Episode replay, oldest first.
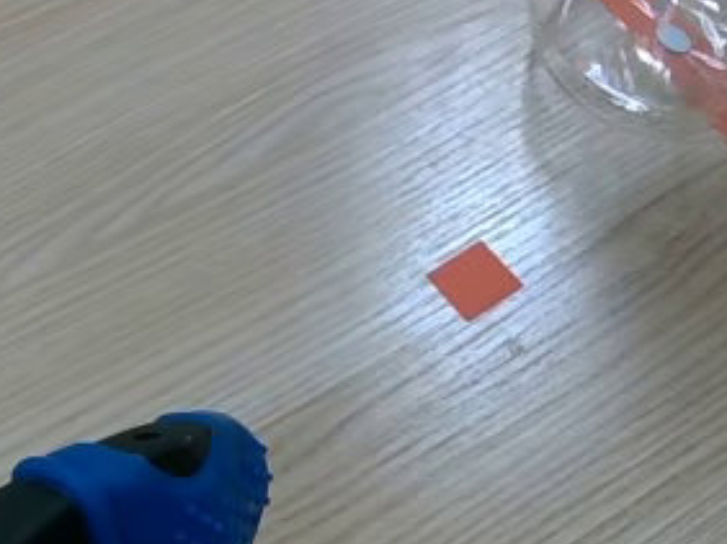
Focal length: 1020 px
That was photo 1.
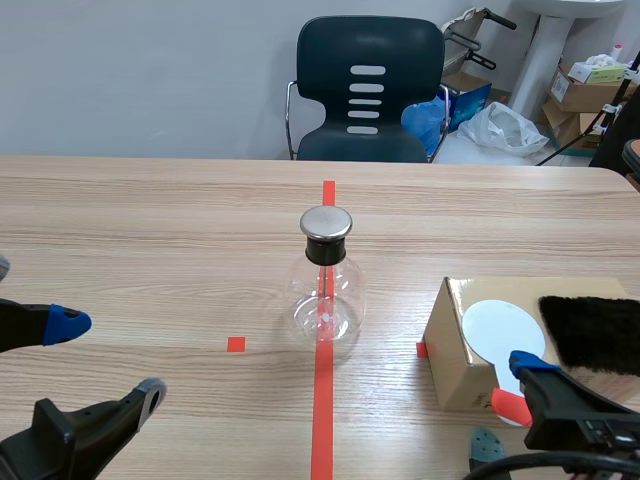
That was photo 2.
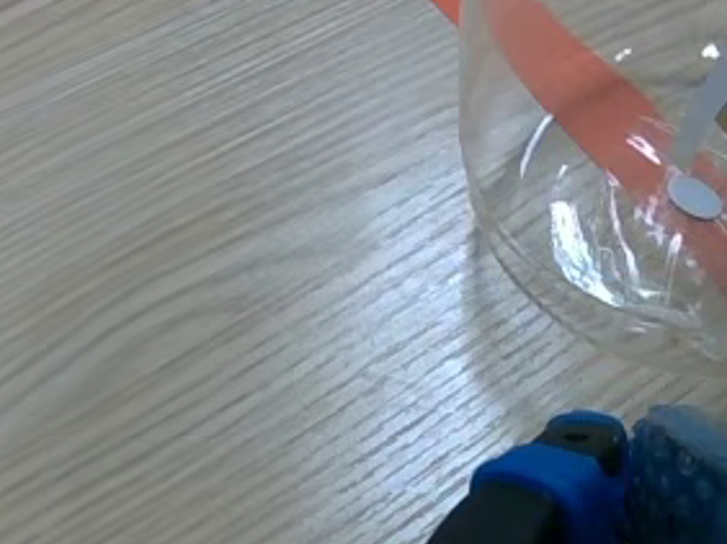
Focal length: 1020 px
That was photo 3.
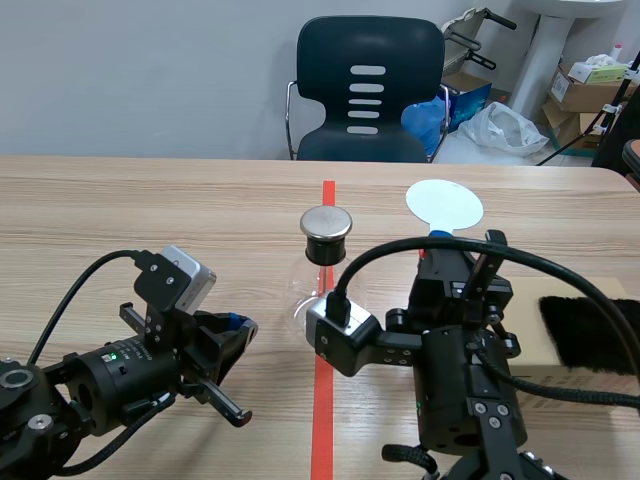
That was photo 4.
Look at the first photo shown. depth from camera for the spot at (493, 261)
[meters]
About 0.293 m from the camera.

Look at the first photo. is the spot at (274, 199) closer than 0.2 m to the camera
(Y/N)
N

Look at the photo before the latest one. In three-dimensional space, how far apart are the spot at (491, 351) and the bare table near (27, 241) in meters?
0.094 m

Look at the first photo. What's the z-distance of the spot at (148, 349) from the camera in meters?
I'd estimate 0.293 m.

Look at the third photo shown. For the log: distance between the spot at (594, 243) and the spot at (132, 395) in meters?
That's roughly 0.090 m.

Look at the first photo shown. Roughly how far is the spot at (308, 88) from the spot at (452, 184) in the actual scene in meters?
Around 0.056 m.

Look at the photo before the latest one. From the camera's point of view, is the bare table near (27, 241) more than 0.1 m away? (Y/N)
Y

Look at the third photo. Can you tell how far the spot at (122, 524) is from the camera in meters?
Roughly 0.179 m from the viewpoint.

